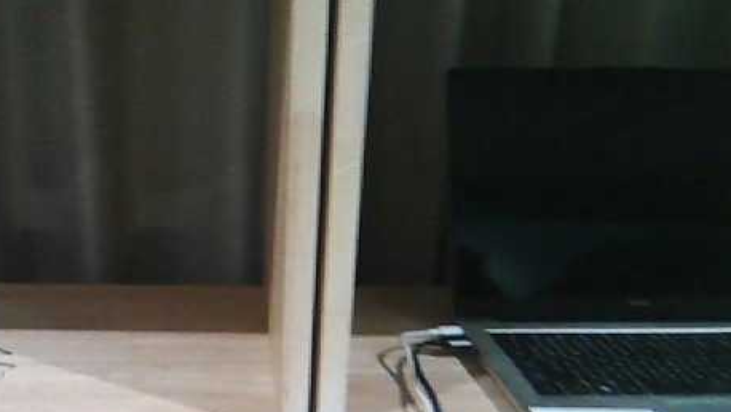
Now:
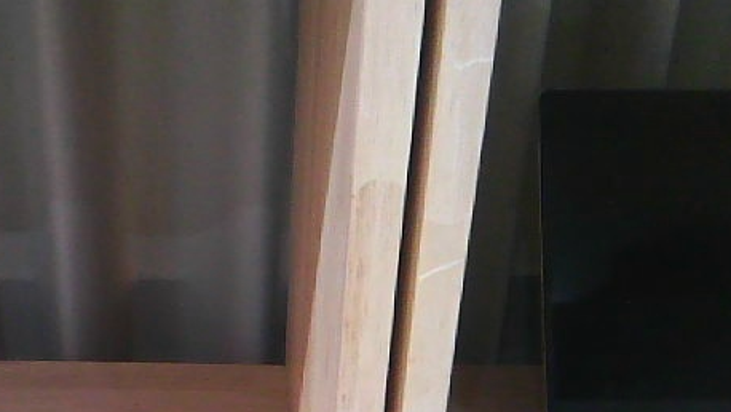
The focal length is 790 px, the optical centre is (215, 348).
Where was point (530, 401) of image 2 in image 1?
[448, 308]
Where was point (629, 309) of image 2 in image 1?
[513, 230]
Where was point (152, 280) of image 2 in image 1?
[157, 225]
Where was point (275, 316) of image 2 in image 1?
[255, 253]
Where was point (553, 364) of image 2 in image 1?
[457, 271]
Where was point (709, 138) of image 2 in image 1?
[573, 103]
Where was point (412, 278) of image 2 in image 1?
[329, 175]
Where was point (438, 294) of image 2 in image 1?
[345, 185]
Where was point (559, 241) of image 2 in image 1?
[462, 181]
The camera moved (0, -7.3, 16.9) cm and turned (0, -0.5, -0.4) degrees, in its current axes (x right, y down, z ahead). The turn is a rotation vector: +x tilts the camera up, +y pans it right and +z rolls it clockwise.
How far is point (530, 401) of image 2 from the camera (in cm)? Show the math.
Match in image 1: (448, 308)
Lens distortion: small
Without the rotation = (448, 308) rotated by (0, 0.5, 0.4) degrees = (456, 310)
Parallax in y = 310 - 401 = -91 px
Pixels from centre = 310 - 348 = -38 px
Depth = (focal length · move down - pixels from centre · move ahead) / parallax = (790 · (-7.3) - (-38) · 16.9) / (-91) = (-5767 - (-642.2)) / (-91) = -5124.8 / (-91) = 56.3 cm
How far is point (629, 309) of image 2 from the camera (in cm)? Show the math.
Match in image 1: (513, 230)
Lens distortion: small
Without the rotation = (513, 230) rotated by (0, 0.5, 0.4) degrees = (522, 232)
Parallax in x = 522 - 629 = -107 px
Pixels from centre = 522 - 215 = 307 px
Depth = (focal length · move right - pixels from centre · move ahead) / parallax = (790 · 0 - 307 · 16.9) / (-107) = (0 - 5188.3) / (-107) = -5188.3 / (-107) = 48.5 cm
